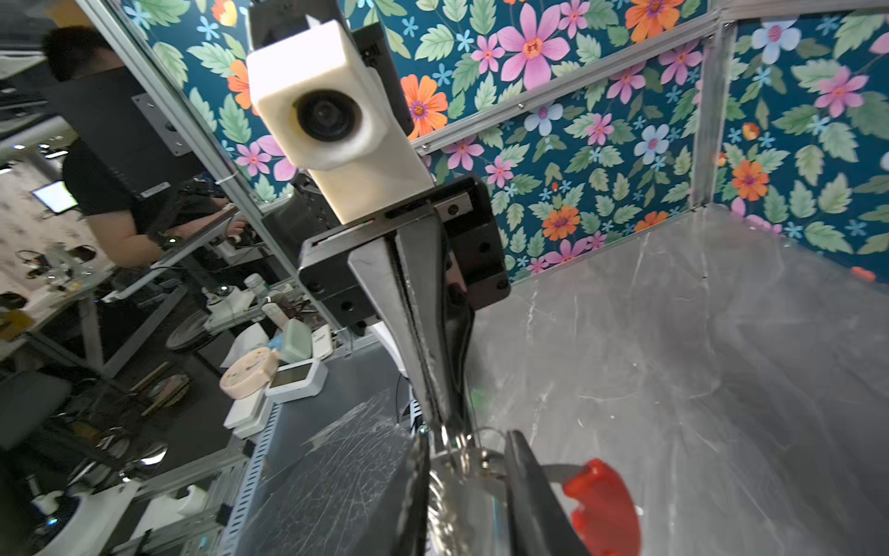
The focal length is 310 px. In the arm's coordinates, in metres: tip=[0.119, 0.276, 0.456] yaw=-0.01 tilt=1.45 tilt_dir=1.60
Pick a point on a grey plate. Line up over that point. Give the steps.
Grey plate: at (471, 510)
Going straight down, the gripper lands: below the image
Offset right in the image ≈ 0.008 m
Offset up in the image ≈ -0.023 m (measured parallel to the ground, though from here the point appears above the landing spot)
Image right, in the arm's axes = (cos(yaw), sin(yaw)) = (cos(-0.01), sin(-0.01)) = (1.000, -0.010)
Image up, in the arm's axes = (-sin(yaw), cos(yaw)) = (0.010, 1.000)
Move = offset right · image right + offset up · image up = 0.008 · (1.000, -0.010) + (-0.023) · (0.010, 1.000) = (0.008, -0.023) m
Target = tip + move = (0.119, 0.276) + (0.008, -0.023) = (0.127, 0.253) m
Length of the move = √(0.008² + (-0.023)²) = 0.024 m
Lined up before moving (within 0.02 m)? 0.024 ≥ 0.02, so no
